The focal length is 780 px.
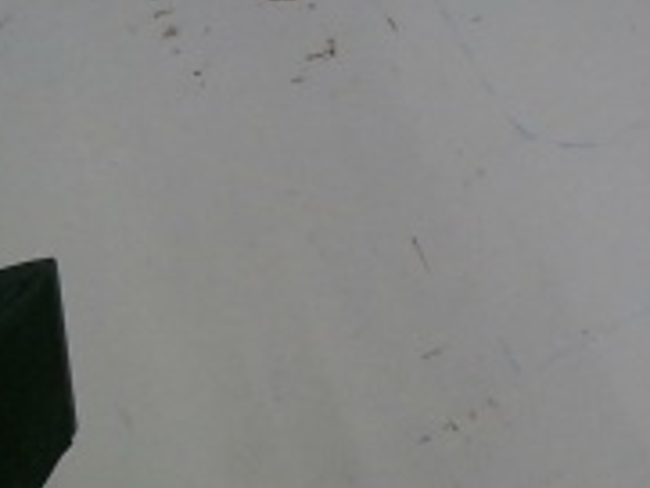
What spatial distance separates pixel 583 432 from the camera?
0.286 metres

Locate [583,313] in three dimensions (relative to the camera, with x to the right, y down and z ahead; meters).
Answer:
(0.102, 0.028, 0.302)

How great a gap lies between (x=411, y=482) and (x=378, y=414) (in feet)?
0.086

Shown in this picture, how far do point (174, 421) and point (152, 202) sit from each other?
0.084 meters

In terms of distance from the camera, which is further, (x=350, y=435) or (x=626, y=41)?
(x=626, y=41)

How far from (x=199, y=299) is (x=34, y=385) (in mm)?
206

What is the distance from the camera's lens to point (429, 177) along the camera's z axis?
0.317 metres

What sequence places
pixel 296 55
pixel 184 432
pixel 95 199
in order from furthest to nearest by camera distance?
pixel 296 55, pixel 95 199, pixel 184 432

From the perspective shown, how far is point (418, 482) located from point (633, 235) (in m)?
0.135

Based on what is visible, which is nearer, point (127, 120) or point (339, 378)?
point (339, 378)

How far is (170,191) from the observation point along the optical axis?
0.305m

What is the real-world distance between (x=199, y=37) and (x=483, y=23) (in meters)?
0.125

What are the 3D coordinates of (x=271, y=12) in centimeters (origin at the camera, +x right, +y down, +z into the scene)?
(-2.3, -10.0, 33.8)

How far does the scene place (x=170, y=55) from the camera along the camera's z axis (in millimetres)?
326

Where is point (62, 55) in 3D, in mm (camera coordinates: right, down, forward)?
(-106, -77, 322)

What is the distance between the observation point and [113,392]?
0.277m

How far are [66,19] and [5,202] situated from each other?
0.275 feet

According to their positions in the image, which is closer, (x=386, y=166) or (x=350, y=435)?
(x=350, y=435)

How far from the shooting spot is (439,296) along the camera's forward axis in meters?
0.300

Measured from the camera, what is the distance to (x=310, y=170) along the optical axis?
0.314 meters

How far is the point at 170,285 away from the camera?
29.3 cm

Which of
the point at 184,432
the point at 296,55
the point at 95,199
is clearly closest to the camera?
the point at 184,432

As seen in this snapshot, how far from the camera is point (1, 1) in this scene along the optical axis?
1.076ft
